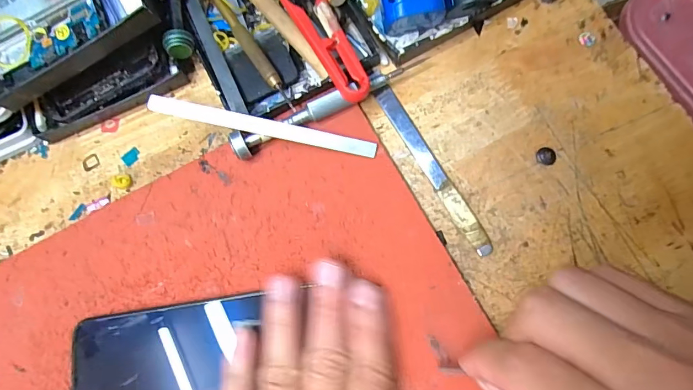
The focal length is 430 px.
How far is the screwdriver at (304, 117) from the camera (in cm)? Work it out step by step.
Edge pixels: (229, 141), (403, 70)
True span parallel to the image plane ~ 11.1 cm
Span in the image = sqrt((403 - 229)**2 + (141 - 70)**2) = 188 px
Distance = focal length * true span / span in the image = 430 * 11.1 / 188 = 25.4 cm
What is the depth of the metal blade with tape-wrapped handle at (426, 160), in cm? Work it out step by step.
Edge pixels: (379, 89), (487, 255)
True span parallel to the image plane ~ 11.5 cm
Span in the image = sqrt((487 - 379)**2 + (255 - 89)**2) = 198 px
Distance = focal length * true span / span in the image = 430 * 11.5 / 198 = 25.0 cm
